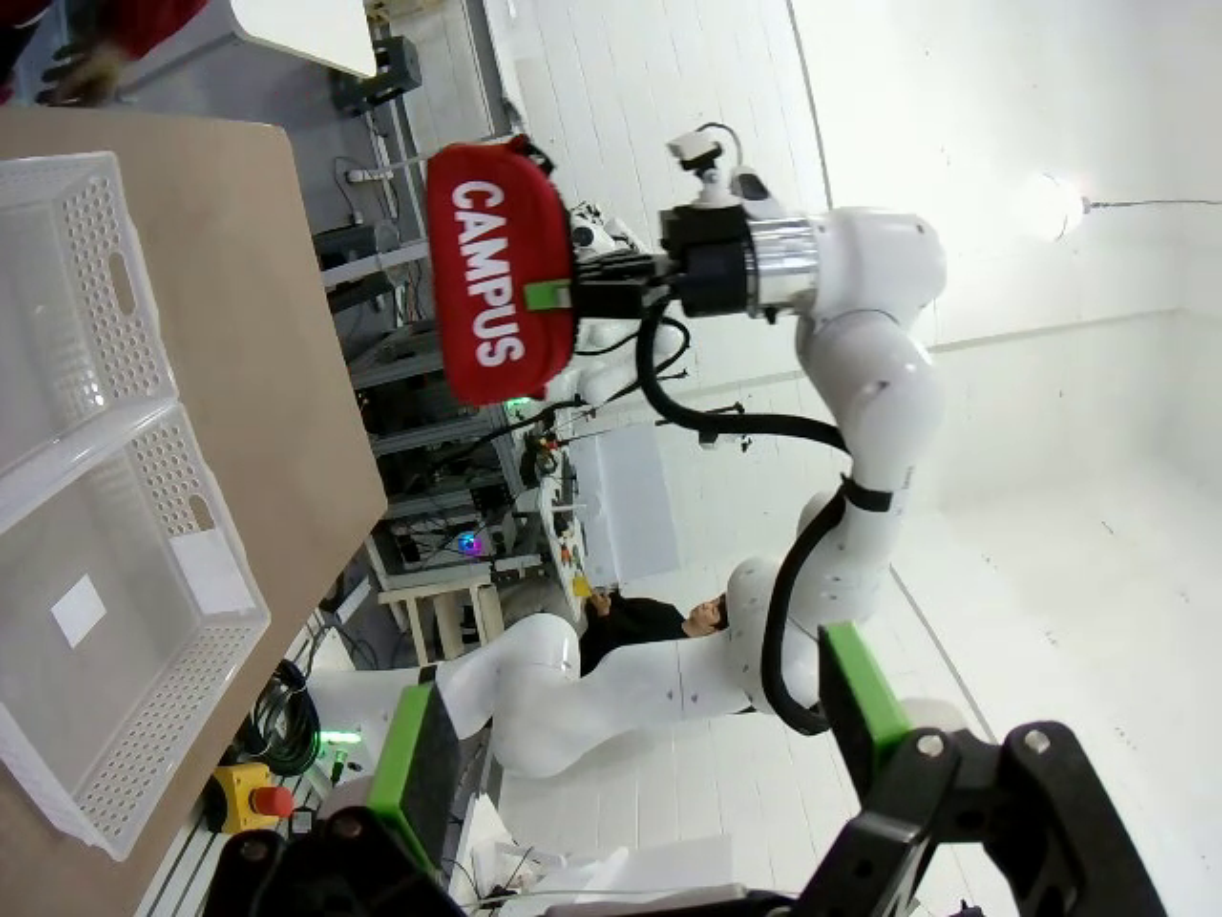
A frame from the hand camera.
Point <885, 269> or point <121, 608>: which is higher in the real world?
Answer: point <885, 269>
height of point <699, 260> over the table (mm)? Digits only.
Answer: 490
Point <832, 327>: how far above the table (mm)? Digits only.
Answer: 590
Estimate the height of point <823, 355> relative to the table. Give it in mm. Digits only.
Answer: 578
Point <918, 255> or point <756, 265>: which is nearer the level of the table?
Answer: point <756, 265>
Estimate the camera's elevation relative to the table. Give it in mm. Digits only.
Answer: 440
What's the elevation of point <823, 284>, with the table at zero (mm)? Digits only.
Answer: 585
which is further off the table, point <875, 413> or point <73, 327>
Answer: point <875, 413>
